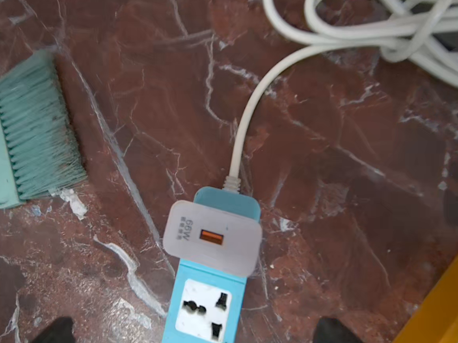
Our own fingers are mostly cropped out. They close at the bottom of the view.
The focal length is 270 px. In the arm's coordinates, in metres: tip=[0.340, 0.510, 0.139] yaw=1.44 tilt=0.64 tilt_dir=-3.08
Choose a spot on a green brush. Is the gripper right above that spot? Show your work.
Green brush: at (12, 135)
Spot straight below the gripper: (215, 277)
Error right in the image ~ -0.186 m
Error up in the image ~ 0.109 m
Image right, in the arm's axes = (cos(yaw), sin(yaw)) = (cos(1.44), sin(1.44)) = (0.130, 0.991)
Image up, in the arm's axes = (-sin(yaw), cos(yaw)) = (-0.991, 0.130)
Move = error right * image right + error up * image up = -0.186 * (0.130, 0.991) + 0.109 * (-0.991, 0.130) = (-0.132, -0.170) m
Target = tip + move = (0.340, 0.510) + (-0.132, -0.170) = (0.208, 0.340) m
Length of the move = sqrt((-0.132)**2 + (-0.170)**2) = 0.215 m
Lined up (within 0.02 m)? 0.215 >= 0.02, so no
